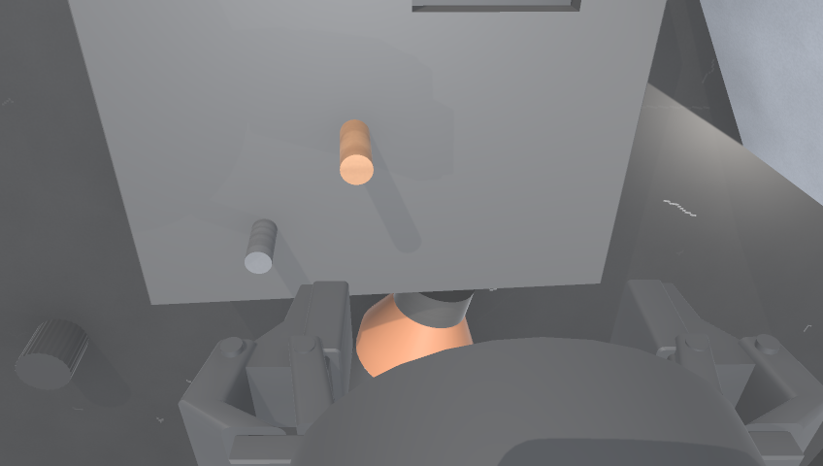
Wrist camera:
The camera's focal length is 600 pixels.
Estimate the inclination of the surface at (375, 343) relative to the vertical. 25°
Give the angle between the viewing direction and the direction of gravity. 33°
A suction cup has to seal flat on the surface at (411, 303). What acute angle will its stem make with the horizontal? 44°
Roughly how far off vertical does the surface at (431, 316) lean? 80°
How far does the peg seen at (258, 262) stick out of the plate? 2 cm
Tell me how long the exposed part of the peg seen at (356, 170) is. 2 cm
